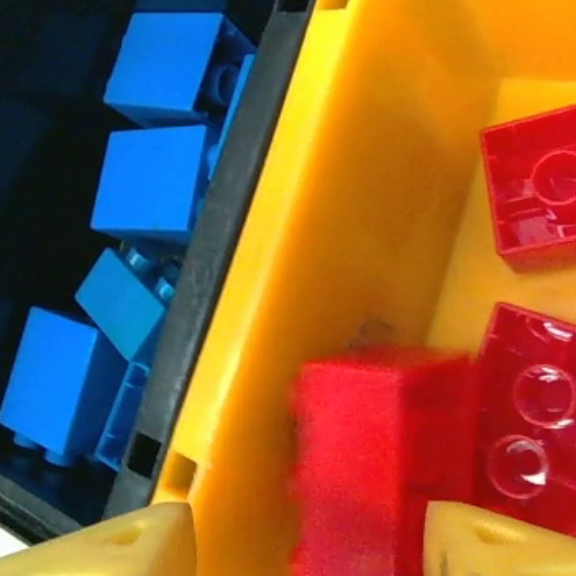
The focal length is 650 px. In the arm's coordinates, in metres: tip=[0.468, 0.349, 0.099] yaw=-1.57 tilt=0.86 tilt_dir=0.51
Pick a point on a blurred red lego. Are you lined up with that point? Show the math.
Blurred red lego: at (379, 498)
Spot straight below the gripper: (355, 526)
Error right in the image ~ 0.005 m
Error up in the image ~ 0.004 m
Image right, in the arm's axes = (cos(yaw), sin(yaw)) = (cos(-1.57), sin(-1.57)) = (0.001, -1.000)
Image up, in the arm's axes = (-sin(yaw), cos(yaw)) = (1.000, 0.001)
Move = error right * image right + error up * image up = 0.005 * (0.001, -1.000) + 0.004 * (1.000, 0.001) = (0.004, -0.005) m
Target = tip + move = (0.468, 0.349) + (0.004, -0.005) = (0.472, 0.344) m
Length of the move = sqrt(0.004**2 + (-0.005)**2) = 0.006 m
Lined up (within 0.02 m)? 0.006 < 0.02, so yes
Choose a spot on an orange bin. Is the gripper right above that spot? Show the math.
Orange bin: at (355, 186)
Spot straight below the gripper: (355, 526)
Error right in the image ~ 0.000 m
Error up in the image ~ 0.061 m
Image right, in the arm's axes = (cos(yaw), sin(yaw)) = (cos(-1.57), sin(-1.57)) = (0.001, -1.000)
Image up, in the arm's axes = (-sin(yaw), cos(yaw)) = (1.000, 0.001)
Move = error right * image right + error up * image up = 0.000 * (0.001, -1.000) + 0.061 * (1.000, 0.001) = (0.061, 0.000) m
Target = tip + move = (0.468, 0.349) + (0.061, 0.000) = (0.529, 0.349) m
Length of the move = sqrt(0.061**2 + 0.000**2) = 0.061 m
Lined up (within 0.02 m)? 0.061 >= 0.02, so no
